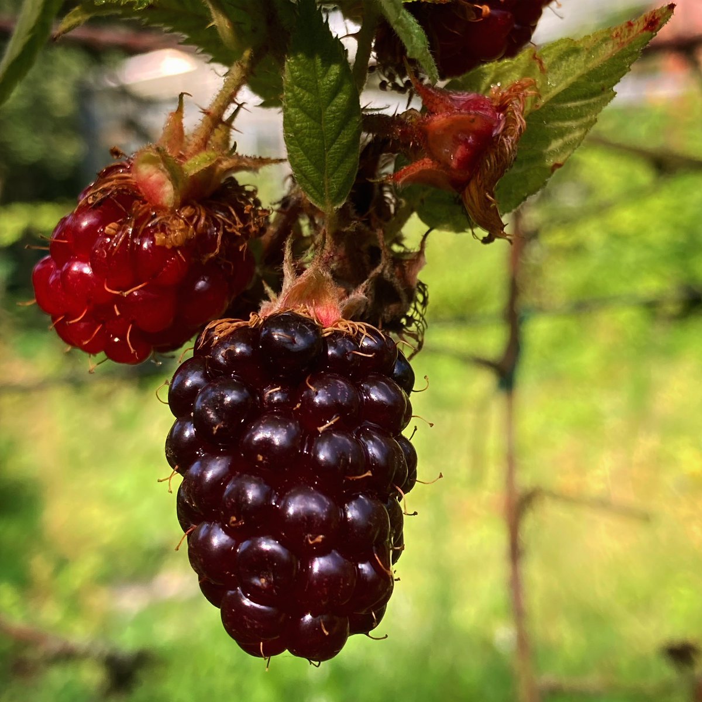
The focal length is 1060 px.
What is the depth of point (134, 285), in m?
0.10
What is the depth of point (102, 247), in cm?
10.4
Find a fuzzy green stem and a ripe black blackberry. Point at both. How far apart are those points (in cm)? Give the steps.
Fuzzy green stem: at (220, 104), depth ≈ 10.1 cm
Ripe black blackberry: at (292, 477), depth ≈ 9.9 cm
Gap in the image plane ≈ 3.6 cm
Depth gap = 10.1 - 9.9 = 0.2 cm
Distance = sqrt(gap in the image plane^2 + depth gap^2) = sqrt(3.6^2 + 0.2^2) = 3.6 cm
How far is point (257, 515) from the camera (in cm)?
9.8
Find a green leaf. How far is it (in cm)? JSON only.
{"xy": [562, 95], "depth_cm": 10.0}
